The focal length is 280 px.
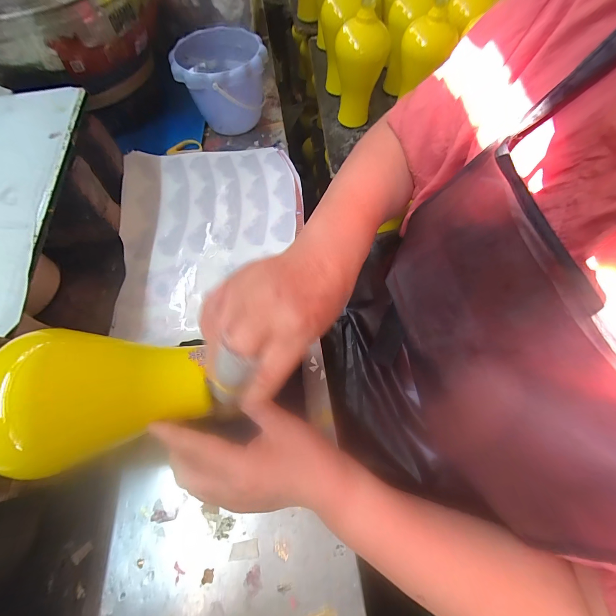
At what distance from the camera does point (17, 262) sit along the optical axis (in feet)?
0.91

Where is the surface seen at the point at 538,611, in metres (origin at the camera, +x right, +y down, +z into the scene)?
(0.155, 0.204, 0.191)

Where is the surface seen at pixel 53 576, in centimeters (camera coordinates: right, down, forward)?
(-25.1, 26.4, 27.9)

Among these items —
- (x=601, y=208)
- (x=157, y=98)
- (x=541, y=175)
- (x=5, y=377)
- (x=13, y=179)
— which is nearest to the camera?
(x=601, y=208)

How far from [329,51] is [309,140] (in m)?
0.50

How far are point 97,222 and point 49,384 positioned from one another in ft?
0.97

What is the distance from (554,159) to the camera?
0.16 m

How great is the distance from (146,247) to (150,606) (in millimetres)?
419

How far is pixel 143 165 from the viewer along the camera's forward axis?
490mm

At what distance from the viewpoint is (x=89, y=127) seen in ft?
1.25

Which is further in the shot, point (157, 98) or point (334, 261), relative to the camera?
point (157, 98)

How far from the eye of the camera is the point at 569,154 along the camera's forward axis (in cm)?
15.9

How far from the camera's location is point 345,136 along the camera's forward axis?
671 millimetres

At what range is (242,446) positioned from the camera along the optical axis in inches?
8.48

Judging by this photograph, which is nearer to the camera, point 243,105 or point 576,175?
point 576,175

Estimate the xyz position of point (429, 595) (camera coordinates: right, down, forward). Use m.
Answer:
(0.089, 0.211, 0.208)

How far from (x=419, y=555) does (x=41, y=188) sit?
0.51 meters

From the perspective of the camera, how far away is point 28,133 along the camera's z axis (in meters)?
0.36

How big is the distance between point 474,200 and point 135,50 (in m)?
0.57

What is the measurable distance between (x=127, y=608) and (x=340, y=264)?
37.5 cm

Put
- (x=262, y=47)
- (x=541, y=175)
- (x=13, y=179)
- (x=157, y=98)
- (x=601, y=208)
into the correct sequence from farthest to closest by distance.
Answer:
(x=157, y=98) > (x=262, y=47) > (x=13, y=179) > (x=541, y=175) > (x=601, y=208)

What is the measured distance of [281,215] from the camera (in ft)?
1.53
